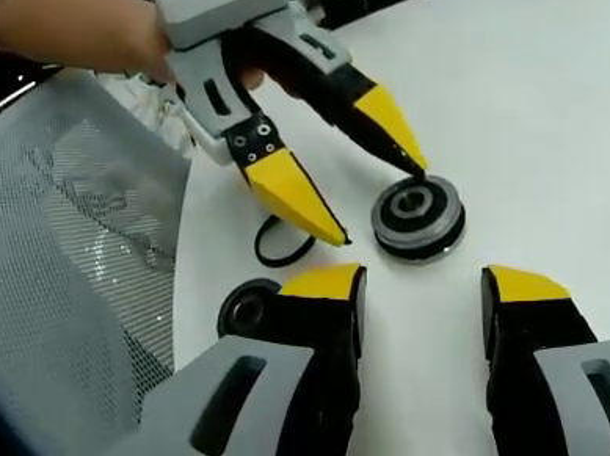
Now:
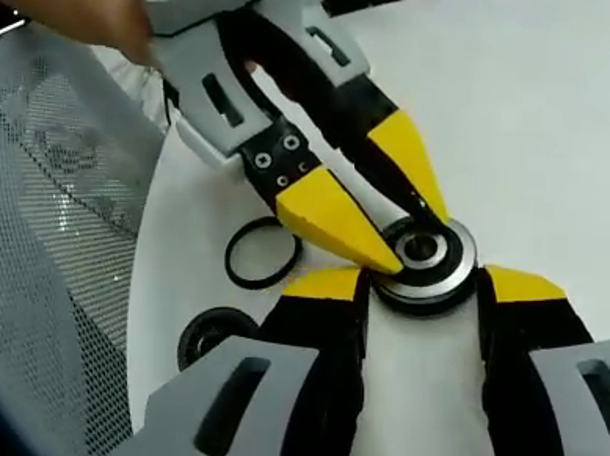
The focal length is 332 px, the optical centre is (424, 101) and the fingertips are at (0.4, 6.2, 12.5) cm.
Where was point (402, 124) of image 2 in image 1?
[381, 95]
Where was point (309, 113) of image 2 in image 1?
[310, 103]
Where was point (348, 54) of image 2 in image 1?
[334, 49]
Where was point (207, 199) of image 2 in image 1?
[232, 204]
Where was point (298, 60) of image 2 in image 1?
[295, 60]
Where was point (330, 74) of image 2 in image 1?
[320, 66]
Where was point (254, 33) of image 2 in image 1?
[258, 51]
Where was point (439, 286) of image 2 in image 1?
[428, 230]
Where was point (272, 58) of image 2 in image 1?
[273, 64]
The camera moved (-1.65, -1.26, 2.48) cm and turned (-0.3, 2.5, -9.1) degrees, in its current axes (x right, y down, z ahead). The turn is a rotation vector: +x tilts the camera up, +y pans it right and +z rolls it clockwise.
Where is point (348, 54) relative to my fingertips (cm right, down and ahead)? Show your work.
Same point in image 1: (334, 49)
Lens distortion: too large to triangulate
Depth ~ 14.1 cm
Right of the camera = (x - centre x) * depth / focal length = (348 - 424) * 14.1 / 332 = -3.2 cm
Down from the camera = (y - centre y) * depth / focal length = (54 - 101) * 14.1 / 332 = -2.0 cm
From the fingertips = (right, down, depth) - fingertips = (-3.2, -2.0, 14.1) - (0.4, 6.2, 12.5) = (-3.6, -8.2, 1.6) cm
Between the fingers? no
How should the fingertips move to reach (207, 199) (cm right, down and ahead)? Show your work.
Same point in image 1: (232, 204)
Lens distortion: too large to triangulate
Depth ~ 17.5 cm
Right of the camera ~ -14.0 cm
Down from the camera ~ 6.3 cm
From the fingertips = (right, down, depth) - fingertips = (-14.0, 6.3, 17.5) - (0.4, 6.2, 12.5) = (-14.4, 0.1, 5.0) cm
Between the fingers? no
